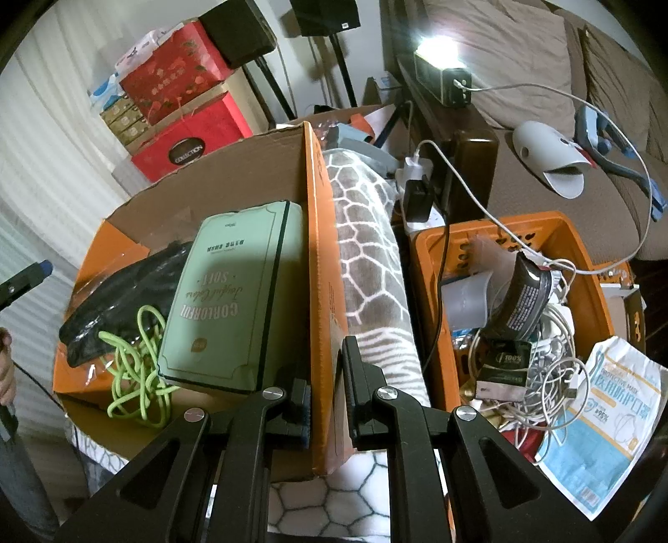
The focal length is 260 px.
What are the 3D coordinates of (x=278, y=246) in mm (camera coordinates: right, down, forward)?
(-29, -18, 146)

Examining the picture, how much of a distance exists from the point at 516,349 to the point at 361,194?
0.236m

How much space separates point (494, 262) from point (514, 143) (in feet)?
1.549

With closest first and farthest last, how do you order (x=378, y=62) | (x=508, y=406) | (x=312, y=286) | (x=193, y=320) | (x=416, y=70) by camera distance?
1. (x=312, y=286)
2. (x=193, y=320)
3. (x=508, y=406)
4. (x=416, y=70)
5. (x=378, y=62)

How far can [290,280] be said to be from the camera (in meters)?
0.137

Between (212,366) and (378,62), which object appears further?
(378,62)

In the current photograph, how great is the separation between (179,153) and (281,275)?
0.642 meters

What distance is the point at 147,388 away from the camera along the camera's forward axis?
0.545 ft

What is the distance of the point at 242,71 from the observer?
61.0 centimetres

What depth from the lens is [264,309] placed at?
12.6 cm

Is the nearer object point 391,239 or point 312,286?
point 312,286

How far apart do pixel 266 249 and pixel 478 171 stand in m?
0.347

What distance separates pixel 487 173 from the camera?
1.045ft

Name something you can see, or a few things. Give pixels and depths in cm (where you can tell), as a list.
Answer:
- notebook (239, 293): 13.3 cm
- face-mask packet (606, 425)
- orange plastic basket (426, 267): 26.7 cm

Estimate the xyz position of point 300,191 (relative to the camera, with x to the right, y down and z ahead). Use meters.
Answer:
(-0.028, -0.091, 0.256)

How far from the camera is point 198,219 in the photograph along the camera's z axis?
0.277m

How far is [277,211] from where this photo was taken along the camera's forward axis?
0.526 ft

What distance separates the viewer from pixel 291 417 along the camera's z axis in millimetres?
75
